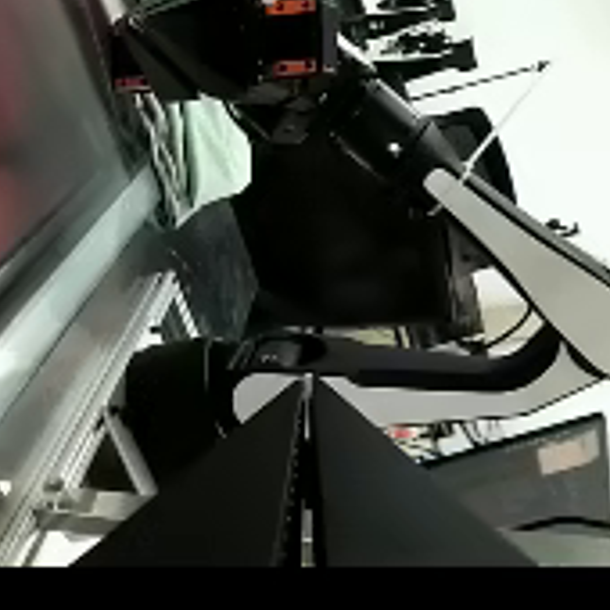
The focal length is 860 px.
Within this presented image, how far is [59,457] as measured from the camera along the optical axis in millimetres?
610

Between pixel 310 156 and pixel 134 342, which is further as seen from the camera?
pixel 310 156

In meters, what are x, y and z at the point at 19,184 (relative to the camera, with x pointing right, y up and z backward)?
(-0.215, 0.091, -0.647)

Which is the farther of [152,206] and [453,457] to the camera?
[453,457]

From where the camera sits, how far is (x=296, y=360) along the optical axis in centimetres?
73.2

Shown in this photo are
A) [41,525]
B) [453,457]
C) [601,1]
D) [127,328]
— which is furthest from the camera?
[601,1]

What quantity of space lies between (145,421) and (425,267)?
1.02m

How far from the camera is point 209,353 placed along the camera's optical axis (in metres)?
0.72

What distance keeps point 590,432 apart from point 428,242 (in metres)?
0.45

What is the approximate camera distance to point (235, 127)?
103.4 cm

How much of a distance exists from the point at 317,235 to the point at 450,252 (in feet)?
0.86

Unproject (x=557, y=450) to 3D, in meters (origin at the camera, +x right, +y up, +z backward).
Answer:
(0.449, -0.258, -1.538)

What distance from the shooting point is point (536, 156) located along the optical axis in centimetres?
473.0

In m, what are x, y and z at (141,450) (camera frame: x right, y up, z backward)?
(-0.133, -0.118, -0.705)

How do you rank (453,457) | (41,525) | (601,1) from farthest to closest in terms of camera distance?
(601,1)
(453,457)
(41,525)

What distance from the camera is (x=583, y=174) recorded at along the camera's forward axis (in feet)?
15.47

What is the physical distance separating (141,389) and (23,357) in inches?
4.73

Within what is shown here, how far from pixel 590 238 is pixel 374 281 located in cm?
345.3

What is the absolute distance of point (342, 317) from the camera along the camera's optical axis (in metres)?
1.73

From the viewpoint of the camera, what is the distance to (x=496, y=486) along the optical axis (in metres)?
1.60

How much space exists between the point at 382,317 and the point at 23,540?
120.6cm

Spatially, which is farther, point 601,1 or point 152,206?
point 601,1

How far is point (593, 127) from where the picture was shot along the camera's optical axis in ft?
15.23
